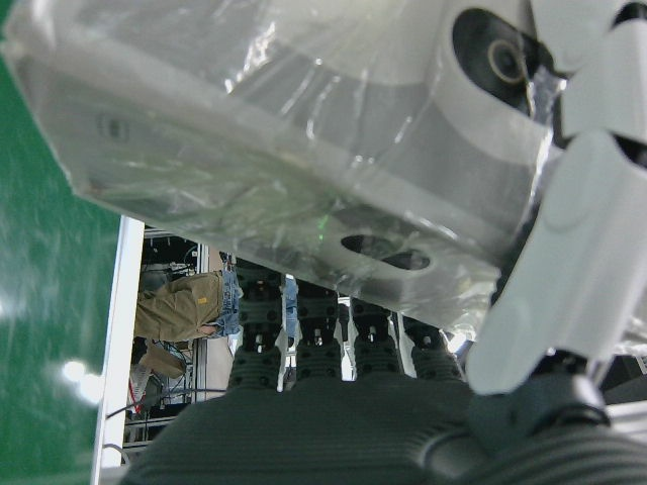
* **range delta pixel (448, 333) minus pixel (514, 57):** 9.4 cm
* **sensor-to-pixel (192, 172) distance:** 9.6 cm
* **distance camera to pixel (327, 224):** 10.0 cm
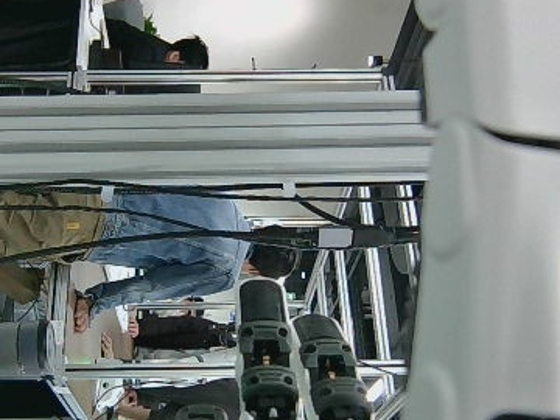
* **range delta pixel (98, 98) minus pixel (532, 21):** 42.9 cm
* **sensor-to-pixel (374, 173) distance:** 51.5 cm
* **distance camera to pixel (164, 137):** 49.5 cm
